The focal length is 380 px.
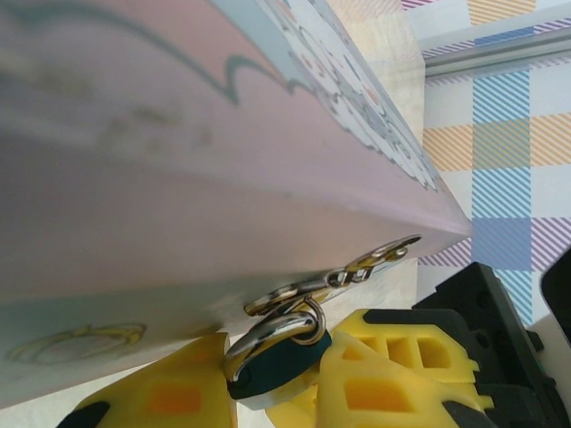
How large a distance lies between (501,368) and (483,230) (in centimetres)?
59.7

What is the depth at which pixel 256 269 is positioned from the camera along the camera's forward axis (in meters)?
0.067

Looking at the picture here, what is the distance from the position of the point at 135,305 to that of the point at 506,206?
72.3 centimetres

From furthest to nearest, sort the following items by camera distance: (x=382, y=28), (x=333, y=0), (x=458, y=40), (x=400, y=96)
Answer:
(x=458, y=40) > (x=400, y=96) > (x=382, y=28) > (x=333, y=0)

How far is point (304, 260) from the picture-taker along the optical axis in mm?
75

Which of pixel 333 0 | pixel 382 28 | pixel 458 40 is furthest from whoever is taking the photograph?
pixel 458 40

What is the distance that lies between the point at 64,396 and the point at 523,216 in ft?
2.301

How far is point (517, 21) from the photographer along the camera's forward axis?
0.635m

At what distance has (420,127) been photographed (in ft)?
2.195

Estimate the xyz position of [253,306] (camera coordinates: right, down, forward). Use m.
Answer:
(-0.007, 0.020, 0.084)

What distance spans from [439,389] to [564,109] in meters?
0.755

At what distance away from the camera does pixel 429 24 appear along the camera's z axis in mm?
644

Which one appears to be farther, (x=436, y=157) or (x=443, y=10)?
(x=436, y=157)

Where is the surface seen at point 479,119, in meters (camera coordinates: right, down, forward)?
(0.356, -0.173, 0.710)

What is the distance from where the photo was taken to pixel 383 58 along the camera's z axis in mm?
479

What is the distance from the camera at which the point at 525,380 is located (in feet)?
0.426

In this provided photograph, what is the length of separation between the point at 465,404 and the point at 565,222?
27.16 inches

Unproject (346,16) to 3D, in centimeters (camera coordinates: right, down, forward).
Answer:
(5.9, -19.3, 37.5)

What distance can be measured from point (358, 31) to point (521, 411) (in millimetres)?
384

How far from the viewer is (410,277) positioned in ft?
1.971

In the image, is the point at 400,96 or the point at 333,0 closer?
the point at 333,0

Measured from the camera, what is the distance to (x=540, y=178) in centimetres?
64.5

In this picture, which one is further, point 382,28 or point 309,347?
point 382,28
